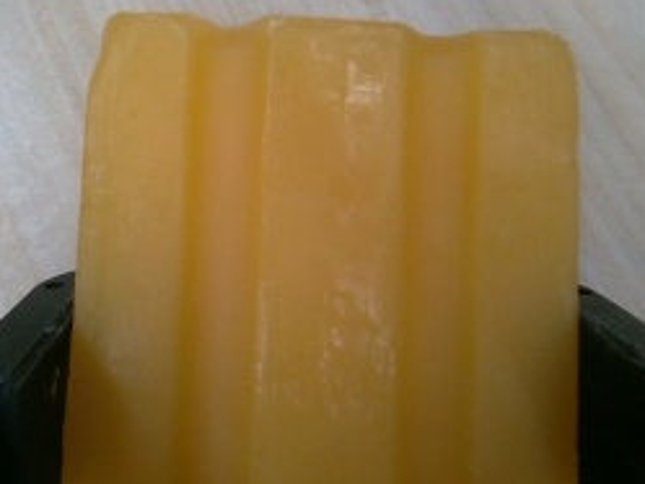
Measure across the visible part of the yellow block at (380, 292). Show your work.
True span ≈ 6.5 cm
Edges: (79, 292), (573, 292)
Apparent span = 573 - 79 = 494 px
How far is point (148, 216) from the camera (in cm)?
7.3
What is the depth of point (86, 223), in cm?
7.5
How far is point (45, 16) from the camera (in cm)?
11.2
